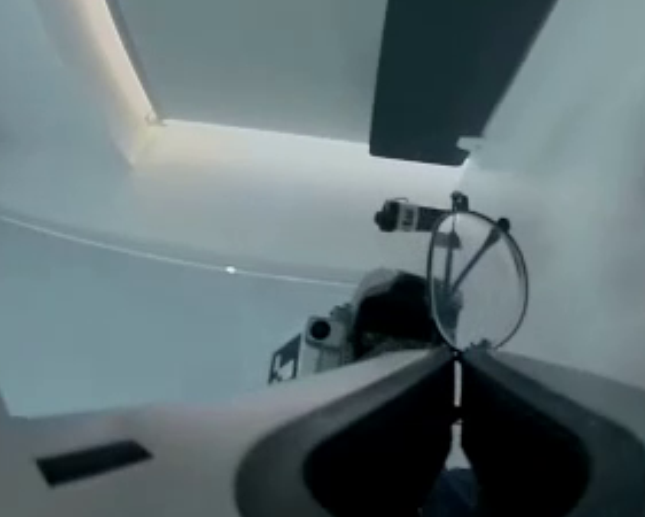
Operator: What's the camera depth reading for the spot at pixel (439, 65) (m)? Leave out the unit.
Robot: 0.485
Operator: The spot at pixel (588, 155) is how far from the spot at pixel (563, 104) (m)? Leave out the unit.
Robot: 0.097
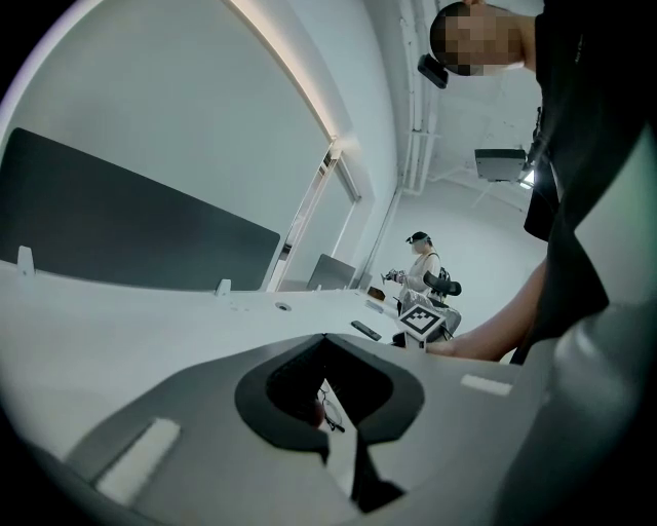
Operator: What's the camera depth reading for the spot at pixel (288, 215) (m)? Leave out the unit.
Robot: 0.838
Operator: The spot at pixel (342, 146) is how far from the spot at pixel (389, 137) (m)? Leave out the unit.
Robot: 0.960
